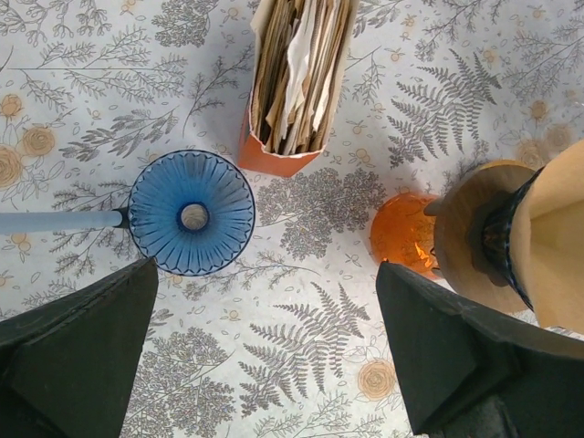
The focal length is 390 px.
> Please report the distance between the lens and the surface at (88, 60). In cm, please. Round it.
Around 36 cm
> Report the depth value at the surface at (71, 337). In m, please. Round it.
Around 0.08 m
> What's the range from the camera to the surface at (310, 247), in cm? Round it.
Around 39 cm
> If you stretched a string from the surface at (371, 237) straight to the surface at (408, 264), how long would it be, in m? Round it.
Around 0.06 m
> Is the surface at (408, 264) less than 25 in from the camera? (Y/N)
Y
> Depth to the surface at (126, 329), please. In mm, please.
Around 117 mm
